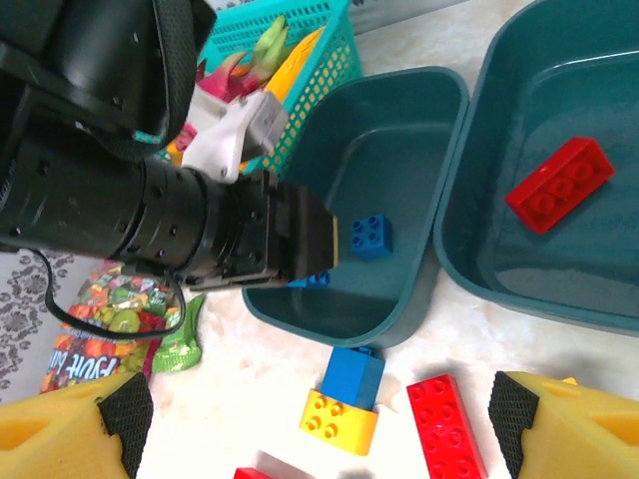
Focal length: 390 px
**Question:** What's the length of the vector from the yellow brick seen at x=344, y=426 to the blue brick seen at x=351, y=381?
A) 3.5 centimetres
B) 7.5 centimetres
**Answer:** A

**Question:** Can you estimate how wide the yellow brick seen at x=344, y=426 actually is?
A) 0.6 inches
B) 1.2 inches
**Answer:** B

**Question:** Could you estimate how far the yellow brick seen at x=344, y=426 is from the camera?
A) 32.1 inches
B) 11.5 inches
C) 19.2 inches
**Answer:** B

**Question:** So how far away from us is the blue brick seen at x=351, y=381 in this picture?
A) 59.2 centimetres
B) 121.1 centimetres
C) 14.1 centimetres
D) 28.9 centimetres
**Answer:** D

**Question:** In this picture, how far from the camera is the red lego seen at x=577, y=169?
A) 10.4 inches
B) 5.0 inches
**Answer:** A

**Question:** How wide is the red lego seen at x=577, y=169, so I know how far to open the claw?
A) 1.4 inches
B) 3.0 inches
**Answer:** A

